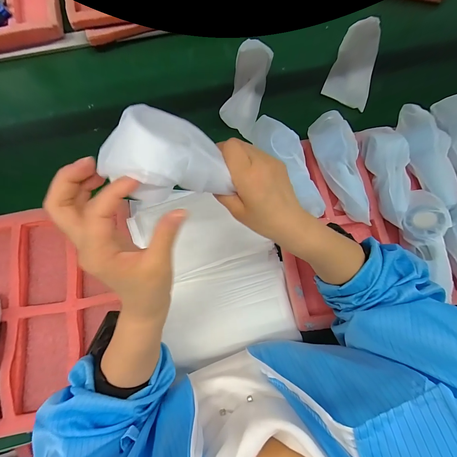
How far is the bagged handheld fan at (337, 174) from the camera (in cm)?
43.1
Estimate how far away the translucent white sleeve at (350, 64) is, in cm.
53.0
